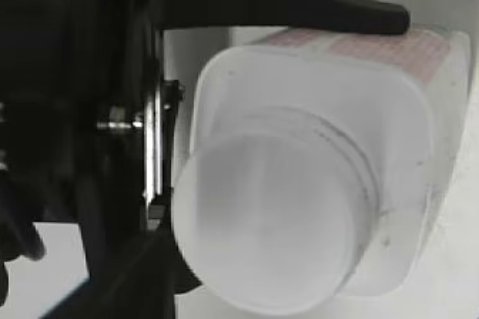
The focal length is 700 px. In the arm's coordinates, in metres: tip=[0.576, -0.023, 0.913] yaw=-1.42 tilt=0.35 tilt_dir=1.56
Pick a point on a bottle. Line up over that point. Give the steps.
Bottle: pixel (315, 174)
Spot straight below the gripper: (344, 255)
Error right in the image ≈ -0.007 m
Error up in the image ≈ 0.014 m
Image right, in the arm's axes = (cos(yaw), sin(yaw)) = (cos(-1.42), sin(-1.42)) = (0.150, -0.989)
Image up, in the arm's axes = (-sin(yaw), cos(yaw)) = (0.989, 0.150)
Move = error right × image right + error up × image up = -0.007 × (0.150, -0.989) + 0.014 × (0.989, 0.150) = (0.013, 0.009) m
Target = tip + move = (0.576, -0.023) + (0.013, 0.009) = (0.589, -0.014) m
Distance to move = √(0.013² + 0.009²) = 0.016 m
Already lined up (within 0.02 m)? 0.016 < 0.02, so yes
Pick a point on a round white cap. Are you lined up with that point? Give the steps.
Round white cap: pixel (274, 201)
Spot straight below the gripper: (344, 255)
Error right in the image ≈ -0.014 m
Error up in the image ≈ 0.008 m
Image right, in the arm's axes = (cos(yaw), sin(yaw)) = (cos(-1.42), sin(-1.42)) = (0.150, -0.989)
Image up, in the arm's axes = (-sin(yaw), cos(yaw)) = (0.989, 0.150)
Move = error right × image right + error up × image up = -0.014 × (0.150, -0.989) + 0.008 × (0.989, 0.150) = (0.006, 0.015) m
Target = tip + move = (0.576, -0.023) + (0.006, 0.015) = (0.582, -0.008) m
Distance to move = √(0.006² + 0.015²) = 0.016 m
Lined up (within 0.02 m)? 0.016 < 0.02, so yes
